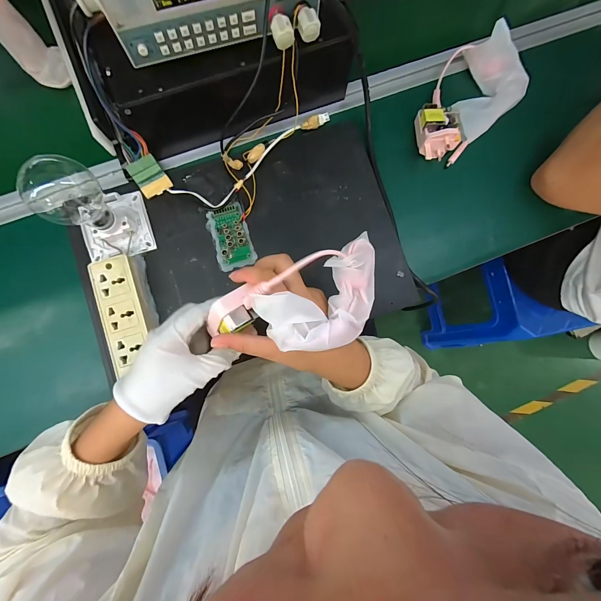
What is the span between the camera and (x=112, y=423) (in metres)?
0.294

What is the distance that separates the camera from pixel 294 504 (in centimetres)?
23.8

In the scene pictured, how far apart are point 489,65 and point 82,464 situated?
0.752m

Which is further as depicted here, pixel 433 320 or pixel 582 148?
pixel 433 320

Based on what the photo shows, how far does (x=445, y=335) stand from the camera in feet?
3.458

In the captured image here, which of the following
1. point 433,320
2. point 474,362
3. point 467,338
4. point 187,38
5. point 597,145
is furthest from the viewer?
point 474,362

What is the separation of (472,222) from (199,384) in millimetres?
451

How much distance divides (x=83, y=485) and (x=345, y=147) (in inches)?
20.55

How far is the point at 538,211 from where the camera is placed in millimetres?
441

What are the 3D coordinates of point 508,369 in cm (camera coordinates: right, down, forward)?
(86.9, 28.9, 118.6)

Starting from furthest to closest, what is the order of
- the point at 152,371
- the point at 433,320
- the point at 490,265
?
1. the point at 433,320
2. the point at 490,265
3. the point at 152,371

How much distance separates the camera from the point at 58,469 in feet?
0.871

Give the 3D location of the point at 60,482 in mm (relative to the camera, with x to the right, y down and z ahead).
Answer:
(-222, 168, 261)

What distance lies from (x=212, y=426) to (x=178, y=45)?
0.459 meters

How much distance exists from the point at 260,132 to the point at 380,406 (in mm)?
413

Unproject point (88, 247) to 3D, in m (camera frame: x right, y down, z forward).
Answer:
(-0.291, -0.072, 0.388)

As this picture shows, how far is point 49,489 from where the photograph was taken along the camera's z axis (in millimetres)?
258

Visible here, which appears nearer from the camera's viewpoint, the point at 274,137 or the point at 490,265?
the point at 274,137

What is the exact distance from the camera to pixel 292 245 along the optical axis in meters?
0.415

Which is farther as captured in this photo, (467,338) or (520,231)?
(467,338)

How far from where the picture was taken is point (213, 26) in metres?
0.296

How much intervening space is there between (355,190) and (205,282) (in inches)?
10.18

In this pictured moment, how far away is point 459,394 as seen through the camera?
1.068ft
